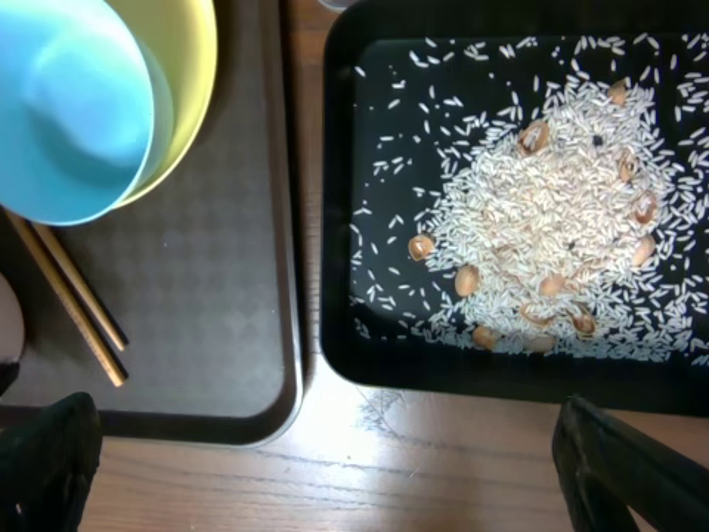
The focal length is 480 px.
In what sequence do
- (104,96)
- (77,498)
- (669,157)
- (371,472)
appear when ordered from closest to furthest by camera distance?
(77,498) → (669,157) → (104,96) → (371,472)

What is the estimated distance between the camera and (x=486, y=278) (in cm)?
26.8

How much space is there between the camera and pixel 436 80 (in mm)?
249

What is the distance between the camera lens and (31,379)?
323mm

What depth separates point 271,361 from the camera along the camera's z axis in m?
0.298

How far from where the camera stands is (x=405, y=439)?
0.302 meters

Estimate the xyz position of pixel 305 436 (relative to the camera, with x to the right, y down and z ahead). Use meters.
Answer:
(-0.033, 0.111, 0.311)

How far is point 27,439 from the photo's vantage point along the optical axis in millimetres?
72

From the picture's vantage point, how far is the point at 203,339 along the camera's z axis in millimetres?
299

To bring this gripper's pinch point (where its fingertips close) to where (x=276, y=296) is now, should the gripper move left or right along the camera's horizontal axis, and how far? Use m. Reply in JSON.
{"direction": "left", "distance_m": 0.040}

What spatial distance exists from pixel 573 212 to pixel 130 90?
9.83 inches

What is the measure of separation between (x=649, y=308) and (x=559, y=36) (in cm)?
14.7

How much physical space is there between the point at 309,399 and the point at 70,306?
168 mm

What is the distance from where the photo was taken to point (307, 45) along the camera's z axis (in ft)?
0.829

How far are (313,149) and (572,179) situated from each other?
135mm

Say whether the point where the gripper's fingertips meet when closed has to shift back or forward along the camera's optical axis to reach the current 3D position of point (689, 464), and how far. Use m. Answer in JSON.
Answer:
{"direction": "back", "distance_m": 0.022}

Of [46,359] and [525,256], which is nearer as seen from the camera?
[525,256]

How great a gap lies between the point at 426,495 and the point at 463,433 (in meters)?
0.051

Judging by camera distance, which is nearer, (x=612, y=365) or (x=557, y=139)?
(x=557, y=139)

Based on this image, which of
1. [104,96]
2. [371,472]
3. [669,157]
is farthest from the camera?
[371,472]

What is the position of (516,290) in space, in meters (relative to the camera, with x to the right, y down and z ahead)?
(0.087, 0.013, 0.267)

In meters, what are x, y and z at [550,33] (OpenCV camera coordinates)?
(0.094, -0.112, 0.236)

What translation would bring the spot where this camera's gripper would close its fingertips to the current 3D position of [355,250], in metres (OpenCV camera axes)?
(0.007, -0.043, 0.180)

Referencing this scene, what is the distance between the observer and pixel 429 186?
262 millimetres

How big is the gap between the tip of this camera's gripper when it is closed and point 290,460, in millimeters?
243

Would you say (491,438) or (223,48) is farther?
(491,438)

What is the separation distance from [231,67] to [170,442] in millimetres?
240
